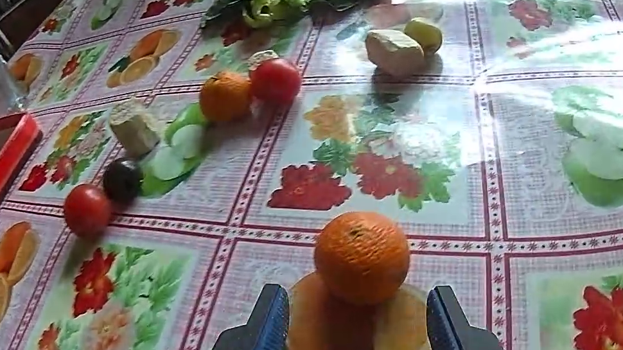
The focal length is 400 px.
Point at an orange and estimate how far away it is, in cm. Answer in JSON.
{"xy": [360, 250], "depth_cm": 13.7}
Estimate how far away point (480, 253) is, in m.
0.161
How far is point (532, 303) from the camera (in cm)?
14.1
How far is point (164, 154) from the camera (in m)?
0.236
